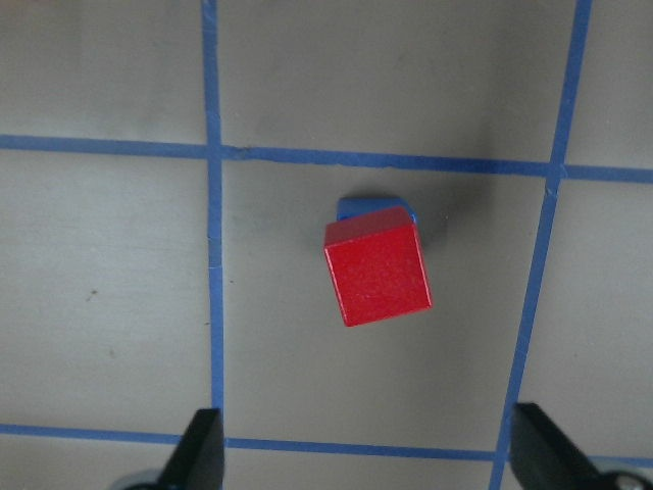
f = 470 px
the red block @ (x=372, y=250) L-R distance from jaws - right: 0.01 m
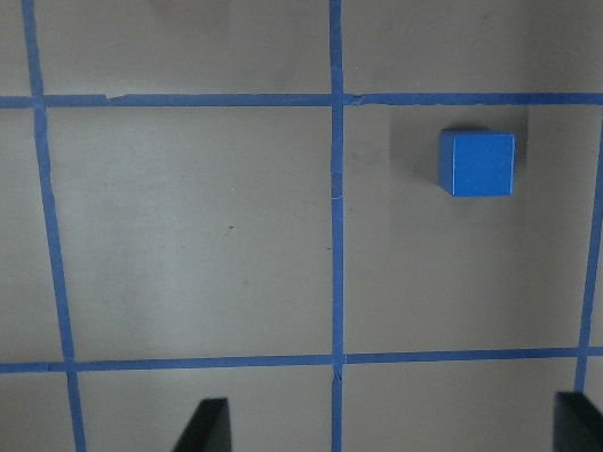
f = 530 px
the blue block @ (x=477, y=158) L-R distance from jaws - right: 0.09 m
